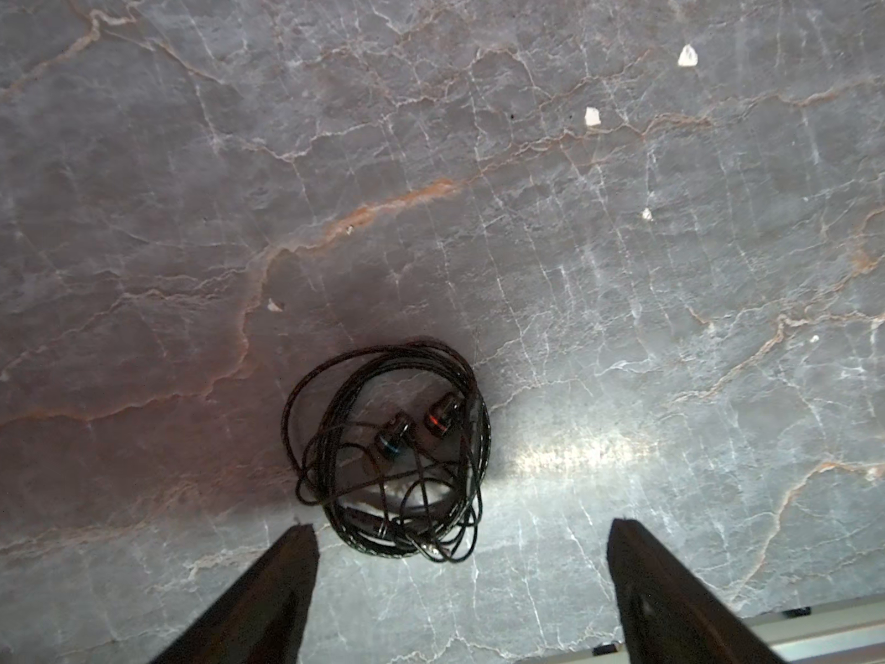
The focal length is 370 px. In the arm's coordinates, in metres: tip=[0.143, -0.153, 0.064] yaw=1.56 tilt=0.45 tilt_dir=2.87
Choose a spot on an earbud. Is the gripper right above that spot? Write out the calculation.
Earbud: at (443, 411)
Spot straight below the gripper: (447, 459)
Gap right in the image ~ -0.001 m
Gap up in the image ~ 0.018 m
Image right, in the arm's axes = (cos(yaw), sin(yaw)) = (cos(1.56), sin(1.56)) = (0.011, 1.000)
Image up, in the arm's axes = (-sin(yaw), cos(yaw)) = (-1.000, 0.011)
Move = gap right * image right + gap up * image up = -0.001 * (0.011, 1.000) + 0.018 * (-1.000, 0.011) = (-0.018, -0.001) m
New position = tip + move = (0.143, -0.153) + (-0.018, -0.001) = (0.125, -0.154) m
Length of the move = sqrt((-0.018)**2 + (-0.001)**2) = 0.018 m
Lined up (within 0.02 m)? 0.018 < 0.02, so yes
